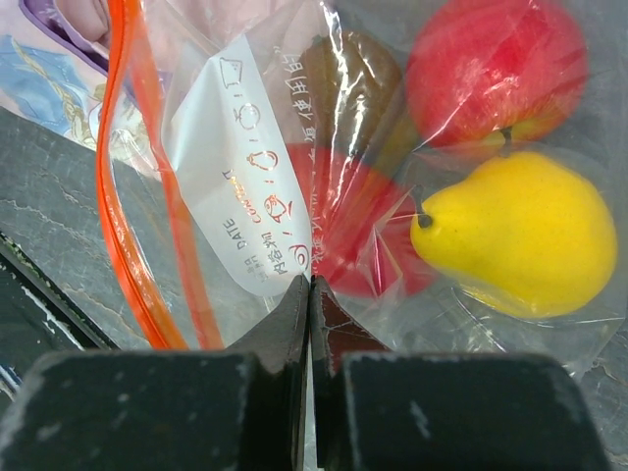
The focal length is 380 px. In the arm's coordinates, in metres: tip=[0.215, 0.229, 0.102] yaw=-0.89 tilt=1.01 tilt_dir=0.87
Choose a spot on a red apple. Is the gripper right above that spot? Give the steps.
Red apple: at (360, 213)
Spot straight below the gripper: (343, 277)
Gap right in the image ≈ 0.010 m
Gap up in the image ≈ 0.034 m
Image right, in the arm's axes = (cos(yaw), sin(yaw)) = (cos(-0.89), sin(-0.89)) = (0.629, -0.777)
Image up, in the arm's axes = (-sin(yaw), cos(yaw)) = (0.777, 0.629)
Move = gap right × image right + gap up × image up = 0.010 × (0.629, -0.777) + 0.034 × (0.777, 0.629) = (0.033, 0.014) m
Target = tip + move = (0.215, 0.229) + (0.033, 0.014) = (0.248, 0.243) m
Distance to move = √(0.033² + 0.014²) = 0.036 m
Lined up (within 0.02 m)? 0.036 ≥ 0.02, so no
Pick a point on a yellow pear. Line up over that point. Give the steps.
Yellow pear: at (524, 235)
Spot straight below the gripper: (343, 277)
Gap right in the image ≈ 0.081 m
Gap up in the image ≈ 0.016 m
Image right, in the arm's axes = (cos(yaw), sin(yaw)) = (cos(-0.89), sin(-0.89)) = (0.629, -0.777)
Image up, in the arm's axes = (-sin(yaw), cos(yaw)) = (0.777, 0.629)
Move = gap right × image right + gap up × image up = 0.081 × (0.629, -0.777) + 0.016 × (0.777, 0.629) = (0.063, -0.053) m
Target = tip + move = (0.215, 0.229) + (0.063, -0.053) = (0.278, 0.176) m
Distance to move = √(0.063² + (-0.053)²) = 0.082 m
Lined up already (within 0.02 m)? 0.082 ≥ 0.02, so no
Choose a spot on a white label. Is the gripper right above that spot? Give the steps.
White label: at (223, 142)
Spot straight below the gripper: (343, 277)
Gap right in the image ≈ -0.028 m
Gap up in the image ≈ 0.051 m
Image right, in the arm's axes = (cos(yaw), sin(yaw)) = (cos(-0.89), sin(-0.89)) = (0.629, -0.777)
Image up, in the arm's axes = (-sin(yaw), cos(yaw)) = (0.777, 0.629)
Move = gap right × image right + gap up × image up = -0.028 × (0.629, -0.777) + 0.051 × (0.777, 0.629) = (0.022, 0.054) m
Target = tip + move = (0.215, 0.229) + (0.022, 0.054) = (0.237, 0.283) m
Distance to move = √(0.022² + 0.054²) = 0.058 m
Lined up (within 0.02 m)? 0.058 ≥ 0.02, so no
